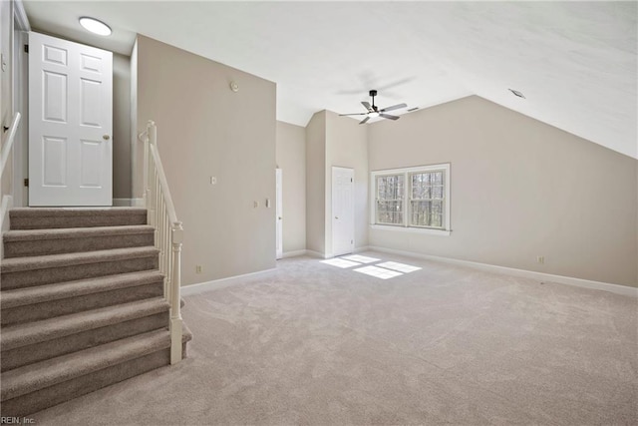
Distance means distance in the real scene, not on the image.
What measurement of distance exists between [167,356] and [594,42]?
3.44 metres

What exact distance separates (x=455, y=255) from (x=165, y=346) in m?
5.30

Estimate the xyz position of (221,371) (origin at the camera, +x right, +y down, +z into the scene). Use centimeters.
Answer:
(-75, 122, 213)

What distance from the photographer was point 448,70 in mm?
4000

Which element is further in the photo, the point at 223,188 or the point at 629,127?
the point at 223,188

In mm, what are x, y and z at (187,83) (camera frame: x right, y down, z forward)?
(-1830, -1809, 3871)

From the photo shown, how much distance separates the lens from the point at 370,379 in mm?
2043

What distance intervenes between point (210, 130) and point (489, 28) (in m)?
3.52

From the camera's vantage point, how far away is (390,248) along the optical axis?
22.4 feet

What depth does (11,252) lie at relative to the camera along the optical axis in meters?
2.20

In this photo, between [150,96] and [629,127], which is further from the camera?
[150,96]

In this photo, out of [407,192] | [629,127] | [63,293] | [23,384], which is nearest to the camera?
[23,384]

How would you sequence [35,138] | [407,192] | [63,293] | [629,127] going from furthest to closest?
[407,192]
[35,138]
[629,127]
[63,293]

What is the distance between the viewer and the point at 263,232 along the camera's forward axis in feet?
15.5

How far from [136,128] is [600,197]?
21.5 feet

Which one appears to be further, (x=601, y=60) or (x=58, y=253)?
(x=58, y=253)

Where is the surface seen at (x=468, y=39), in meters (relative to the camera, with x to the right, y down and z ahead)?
(1.28, -1.48, 2.37)

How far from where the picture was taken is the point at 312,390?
193cm

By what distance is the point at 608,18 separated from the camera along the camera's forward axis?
1.23 m

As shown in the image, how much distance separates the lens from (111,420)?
163 centimetres

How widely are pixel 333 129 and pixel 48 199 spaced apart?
5019mm

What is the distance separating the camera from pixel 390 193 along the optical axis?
6879mm

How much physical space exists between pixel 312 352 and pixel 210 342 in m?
0.96
